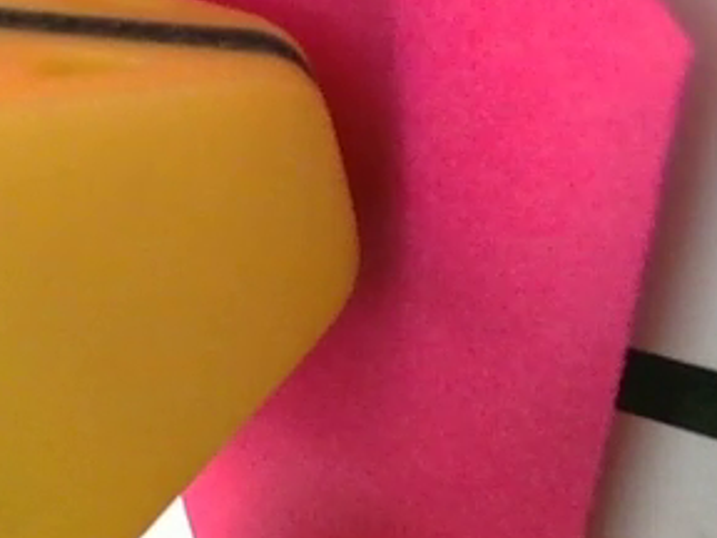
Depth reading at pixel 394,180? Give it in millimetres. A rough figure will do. 63 mm
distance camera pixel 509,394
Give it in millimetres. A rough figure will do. 62 mm
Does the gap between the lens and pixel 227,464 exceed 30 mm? yes
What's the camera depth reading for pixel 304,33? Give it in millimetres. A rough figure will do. 64 mm
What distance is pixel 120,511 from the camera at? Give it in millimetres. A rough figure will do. 52 mm
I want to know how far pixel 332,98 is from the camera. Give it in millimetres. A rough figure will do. 64 mm
